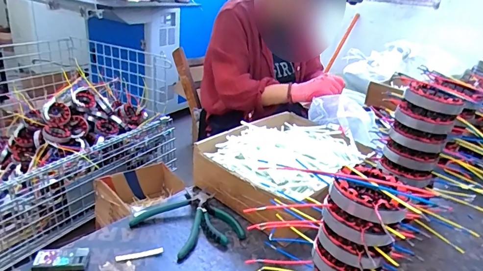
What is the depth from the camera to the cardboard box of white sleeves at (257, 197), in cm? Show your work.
Edge pixels: (196, 186), (326, 186)
Actual size across the view ≈ 26.2 cm
Apparent size = 326 - 196 = 130 px
Focal length ≈ 350 px
Distance from the camera = focal length * actual size / apparent size = 350 * 26.2 / 130 = 70.5 cm
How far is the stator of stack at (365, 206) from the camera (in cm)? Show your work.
Edge pixels: (328, 189), (404, 218)
Actual size across the view ≈ 9.3 cm
Apparent size = sqrt((404 - 328)^2 + (218 - 189)^2) = 81 px
Distance from the camera = focal length * actual size / apparent size = 350 * 9.3 / 81 = 40.2 cm
